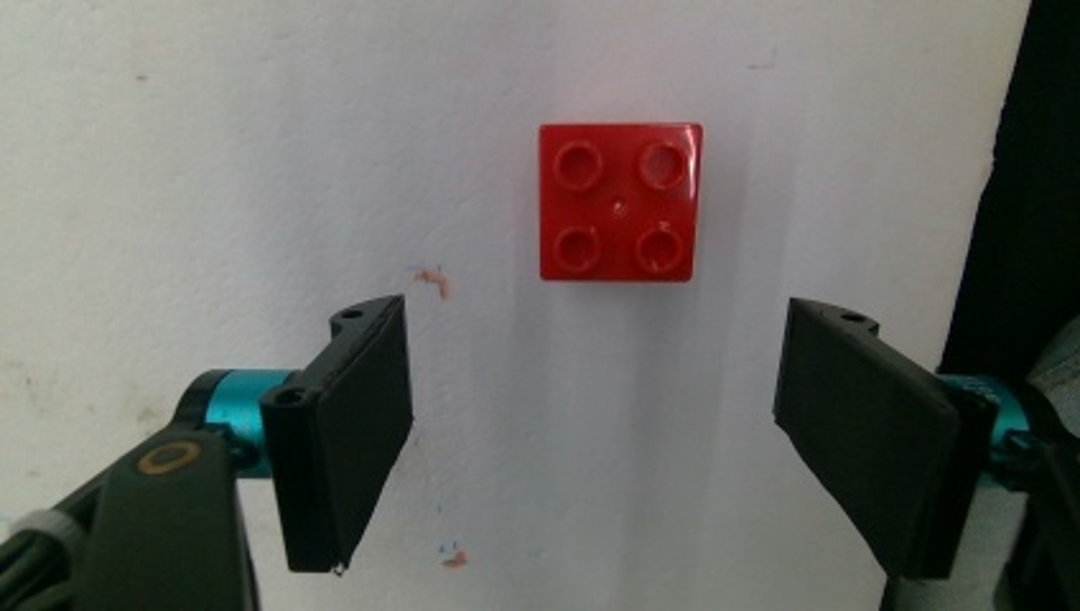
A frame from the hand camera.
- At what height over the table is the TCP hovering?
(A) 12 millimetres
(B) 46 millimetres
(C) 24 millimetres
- B
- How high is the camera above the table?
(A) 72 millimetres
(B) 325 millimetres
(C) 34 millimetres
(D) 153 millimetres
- D
